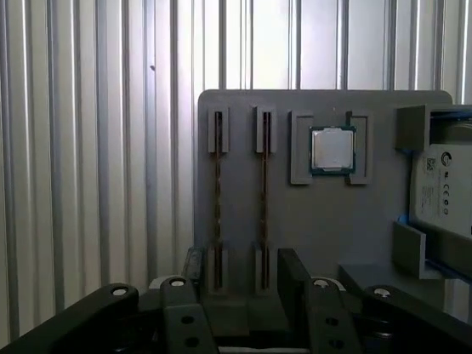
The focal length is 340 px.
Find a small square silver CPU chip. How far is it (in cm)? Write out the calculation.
Position in the image: (332, 143)
Edges: (332, 127), (332, 174)
Apparent size = 174 - 127 = 47 px
True size: about 3.6 cm
Depth = focal length * true size / apparent size = 340 * 3.6 / 47 = 26.0 cm
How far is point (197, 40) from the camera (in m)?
0.27
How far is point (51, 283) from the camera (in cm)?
28.3
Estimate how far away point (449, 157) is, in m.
0.22
